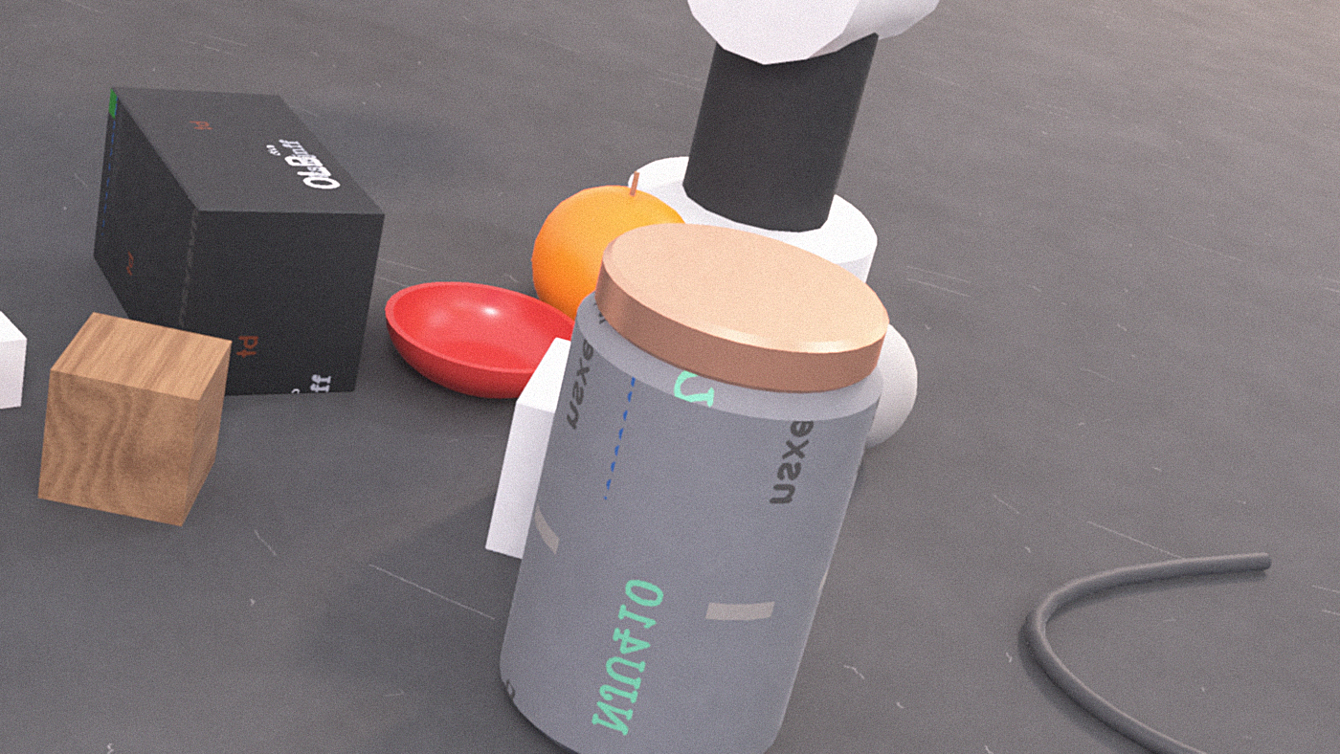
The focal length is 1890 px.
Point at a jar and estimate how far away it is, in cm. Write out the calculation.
Location: (691, 492)
Endpoints: (543, 466), (838, 532)
Span in the image = sqrt((838 - 543)^2 + (532 - 466)^2) = 302 px
Real span ≈ 8.3 cm
Distance from the camera = focal length * real span / span in the image = 1890 * 8.3 / 302 = 51.9 cm
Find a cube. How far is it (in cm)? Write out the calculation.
Location: (133, 418)
Endpoints: (113, 512), (150, 325)
Span in the image = sqrt((150 - 113)^2 + (512 - 325)^2) = 191 px
Real span ≈ 6.3 cm
Distance from the camera = focal length * real span / span in the image = 1890 * 6.3 / 191 = 62.3 cm
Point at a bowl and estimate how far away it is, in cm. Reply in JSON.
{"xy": [474, 335], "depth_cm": 76.7}
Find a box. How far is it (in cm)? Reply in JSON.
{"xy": [238, 234], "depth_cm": 65.6}
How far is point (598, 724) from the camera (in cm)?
52.4
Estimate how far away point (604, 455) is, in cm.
49.9
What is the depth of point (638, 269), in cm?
50.0
